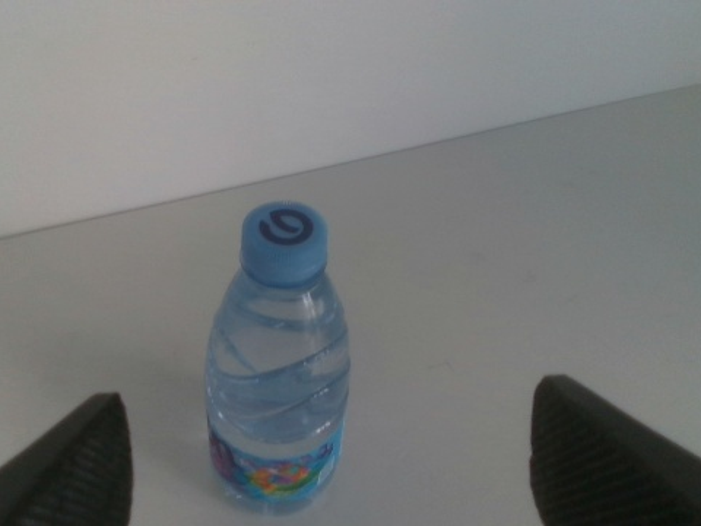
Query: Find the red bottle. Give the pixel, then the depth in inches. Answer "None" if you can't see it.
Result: None
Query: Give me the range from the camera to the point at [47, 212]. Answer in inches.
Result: ~18 in
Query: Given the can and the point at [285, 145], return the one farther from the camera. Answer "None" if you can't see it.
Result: None
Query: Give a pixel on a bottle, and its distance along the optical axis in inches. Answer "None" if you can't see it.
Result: [282, 364], 10 in
